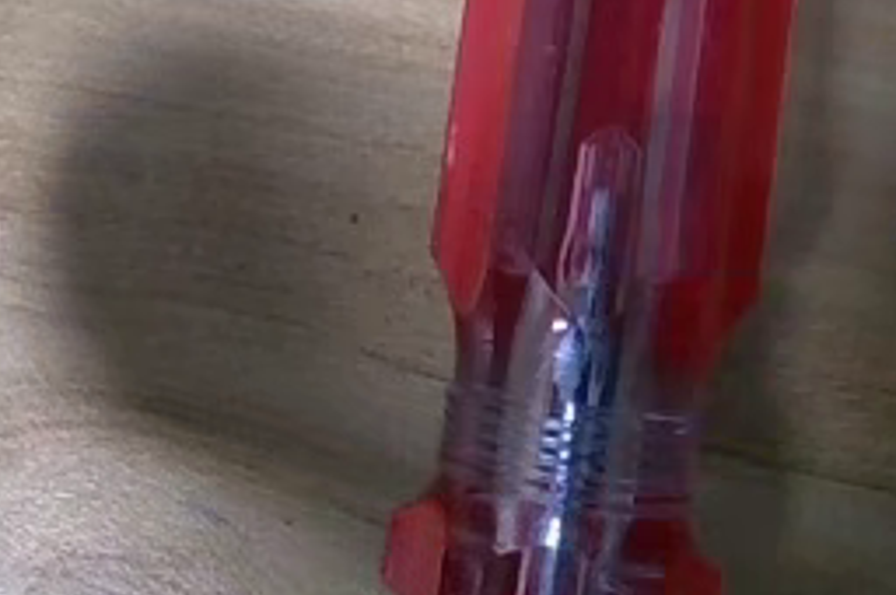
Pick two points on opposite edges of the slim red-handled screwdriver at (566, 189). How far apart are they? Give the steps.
True size: about 2.3 cm
Opposite edges: (443, 174), (763, 213)
Apparent size = sqrt((763 - 443)^2 + (213 - 174)^2) = 322 px
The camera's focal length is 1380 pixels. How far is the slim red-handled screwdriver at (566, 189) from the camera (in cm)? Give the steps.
Depth = focal length * true size / apparent size = 1380 * 2.3 / 322 = 9.9 cm
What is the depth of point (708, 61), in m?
0.10
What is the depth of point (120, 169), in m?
0.12
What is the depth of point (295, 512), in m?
0.11
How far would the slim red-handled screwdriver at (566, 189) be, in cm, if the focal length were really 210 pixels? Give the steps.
Depth = focal length * true size / apparent size = 210 * 2.3 / 322 = 1.5 cm
